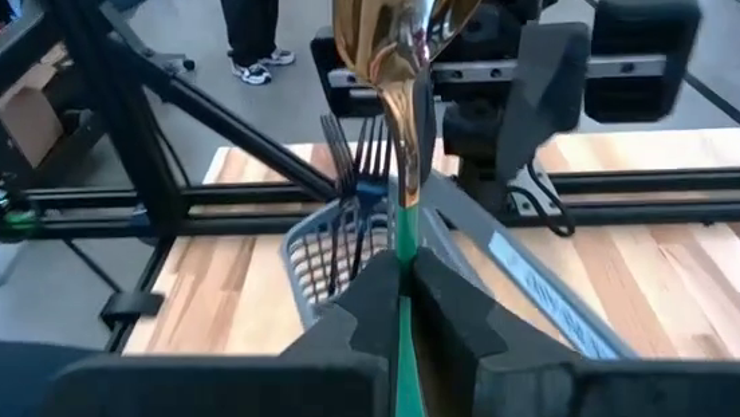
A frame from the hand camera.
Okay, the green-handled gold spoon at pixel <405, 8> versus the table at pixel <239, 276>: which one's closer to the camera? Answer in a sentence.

For the green-handled gold spoon at pixel <405, 8> versus the table at pixel <239, 276>, closer to the camera is the green-handled gold spoon.

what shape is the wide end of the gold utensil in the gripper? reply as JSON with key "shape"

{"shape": "rounded bowl"}

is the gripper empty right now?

no, it's holding a utensil

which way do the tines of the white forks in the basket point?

up, but the forks are dark, not white

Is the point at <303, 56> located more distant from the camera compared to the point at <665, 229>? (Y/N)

Y

